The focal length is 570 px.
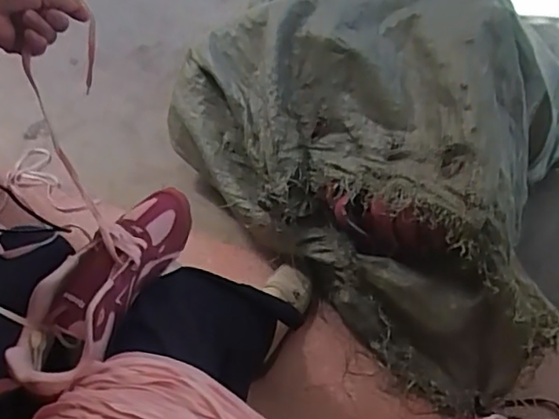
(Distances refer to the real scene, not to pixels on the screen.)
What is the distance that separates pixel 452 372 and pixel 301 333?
10.58 inches

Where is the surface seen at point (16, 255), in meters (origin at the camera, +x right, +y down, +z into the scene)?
(-0.288, 0.050, 0.632)

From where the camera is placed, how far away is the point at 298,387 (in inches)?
38.63

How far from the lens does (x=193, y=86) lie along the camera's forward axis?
51.65 inches

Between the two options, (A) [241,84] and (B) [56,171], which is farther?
(B) [56,171]

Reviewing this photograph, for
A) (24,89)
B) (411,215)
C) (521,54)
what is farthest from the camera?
(24,89)

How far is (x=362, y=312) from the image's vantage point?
99.9cm

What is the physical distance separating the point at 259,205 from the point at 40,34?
20.71 inches

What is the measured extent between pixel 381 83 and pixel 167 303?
2.216ft

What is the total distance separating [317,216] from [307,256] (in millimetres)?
75

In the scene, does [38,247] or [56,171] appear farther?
[56,171]

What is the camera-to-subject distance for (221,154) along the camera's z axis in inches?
47.17

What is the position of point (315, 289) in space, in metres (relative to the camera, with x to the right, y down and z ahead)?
(0.066, 0.148, 1.054)

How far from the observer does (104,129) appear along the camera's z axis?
5.293 ft

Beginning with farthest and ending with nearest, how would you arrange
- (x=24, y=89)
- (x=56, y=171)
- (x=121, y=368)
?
(x=24, y=89), (x=56, y=171), (x=121, y=368)

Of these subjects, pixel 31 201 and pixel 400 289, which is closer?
pixel 400 289

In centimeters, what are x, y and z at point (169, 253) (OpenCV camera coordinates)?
(-13.2, 5.3, 68.7)

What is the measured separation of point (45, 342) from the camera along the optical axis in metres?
0.61

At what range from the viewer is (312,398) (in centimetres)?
97.2

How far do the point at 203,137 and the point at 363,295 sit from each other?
0.48 m

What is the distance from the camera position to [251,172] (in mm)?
1131

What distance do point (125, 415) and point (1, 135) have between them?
1509mm

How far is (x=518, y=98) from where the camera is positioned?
96.5cm
